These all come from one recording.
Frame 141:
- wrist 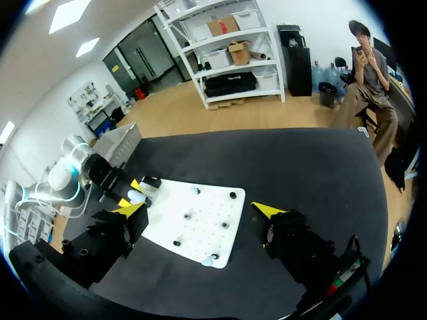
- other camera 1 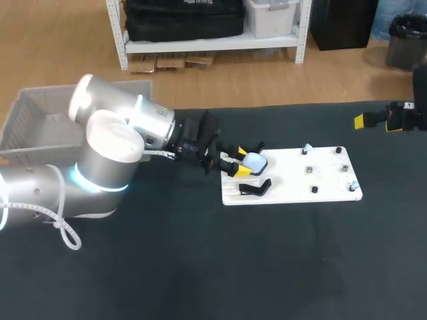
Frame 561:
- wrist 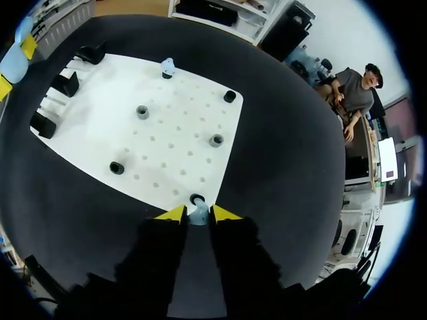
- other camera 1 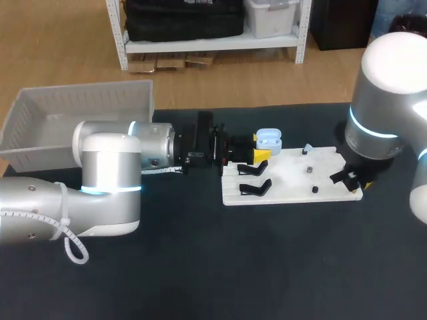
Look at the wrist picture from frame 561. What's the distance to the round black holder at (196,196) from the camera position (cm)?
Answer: 13 cm or so.
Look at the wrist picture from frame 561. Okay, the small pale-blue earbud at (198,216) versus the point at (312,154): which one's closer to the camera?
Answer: The small pale-blue earbud at (198,216) is closer to the camera.
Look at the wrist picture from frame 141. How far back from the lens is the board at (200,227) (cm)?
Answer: Estimated at 25 cm.
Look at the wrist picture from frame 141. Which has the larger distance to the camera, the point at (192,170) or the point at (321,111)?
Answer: The more distant is the point at (321,111).
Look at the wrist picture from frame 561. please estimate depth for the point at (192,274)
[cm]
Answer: Depth: 12 cm.
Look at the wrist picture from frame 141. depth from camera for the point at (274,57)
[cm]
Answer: Looks like 126 cm.
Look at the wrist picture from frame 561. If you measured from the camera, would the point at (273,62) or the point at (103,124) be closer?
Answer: It looks like the point at (103,124) is nearer.
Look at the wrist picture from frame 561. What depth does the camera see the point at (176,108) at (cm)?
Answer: 15 cm, roughly.
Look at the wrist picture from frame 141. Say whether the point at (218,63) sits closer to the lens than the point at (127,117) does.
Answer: Yep.
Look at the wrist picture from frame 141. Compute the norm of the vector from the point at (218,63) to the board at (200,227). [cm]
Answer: The distance is about 175 cm.
